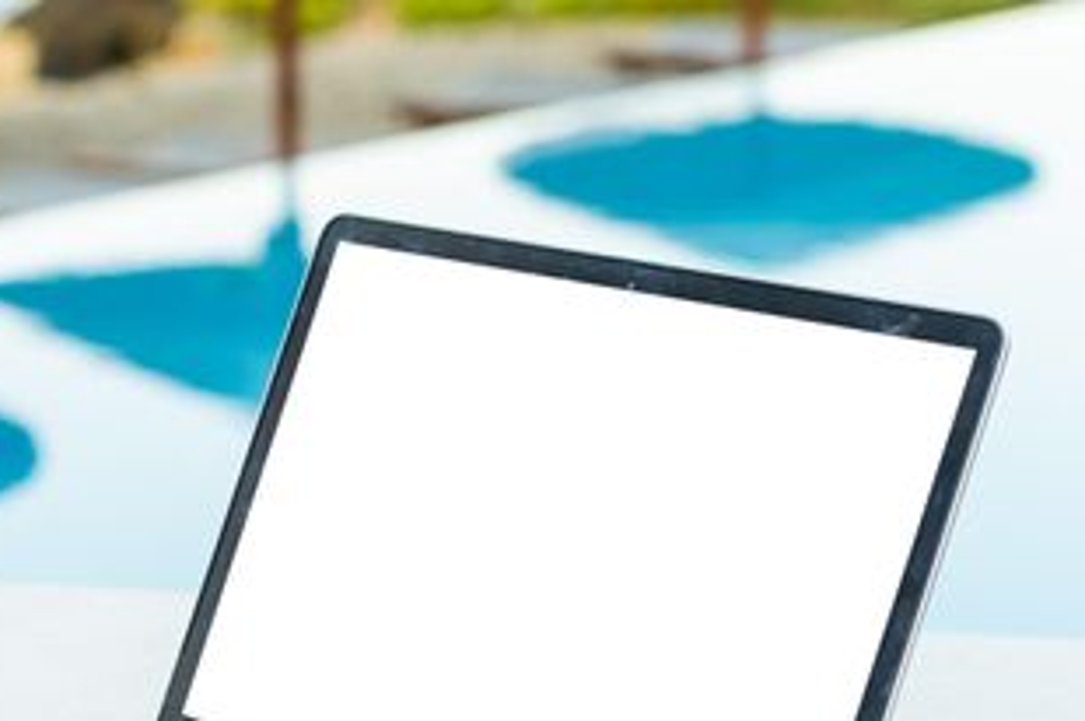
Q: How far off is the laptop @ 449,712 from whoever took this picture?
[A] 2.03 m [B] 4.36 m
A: [A] 2.03 m
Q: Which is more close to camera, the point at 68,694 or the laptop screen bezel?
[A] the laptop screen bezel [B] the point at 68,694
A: [A] the laptop screen bezel
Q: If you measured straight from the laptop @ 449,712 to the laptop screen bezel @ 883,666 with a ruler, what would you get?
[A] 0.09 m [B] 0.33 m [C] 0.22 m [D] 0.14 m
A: [C] 0.22 m
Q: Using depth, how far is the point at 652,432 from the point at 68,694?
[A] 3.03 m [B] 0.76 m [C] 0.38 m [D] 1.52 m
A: [C] 0.38 m
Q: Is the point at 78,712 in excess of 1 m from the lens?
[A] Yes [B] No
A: [A] Yes
